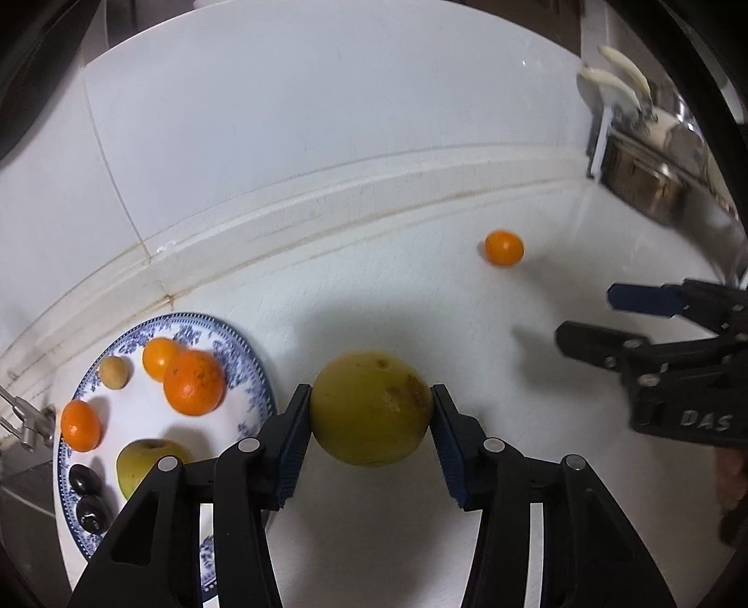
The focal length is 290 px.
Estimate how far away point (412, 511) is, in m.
0.115
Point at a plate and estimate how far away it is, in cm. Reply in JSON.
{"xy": [133, 412], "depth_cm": 14.6}
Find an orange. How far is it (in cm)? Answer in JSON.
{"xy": [193, 380], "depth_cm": 13.4}
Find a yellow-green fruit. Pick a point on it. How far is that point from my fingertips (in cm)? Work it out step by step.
Where the fingertips would meet: at (370, 392), depth ~ 13.1 cm
Yellow-green fruit: at (372, 406), depth ~ 8.8 cm
Forward = object depth - fingertip depth = 8.8 - 13.1 = -4.3 cm
Right of the fingertips ~ 0.1 cm
Down from the fingertips ~ -0.7 cm
Total distance = sqrt(forward**2 + right**2 + down**2) = sqrt((-4.3)**2 + 0.1**2 + (-0.7)**2) = 4.4 cm
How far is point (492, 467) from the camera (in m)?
0.066
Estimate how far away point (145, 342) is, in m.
0.182
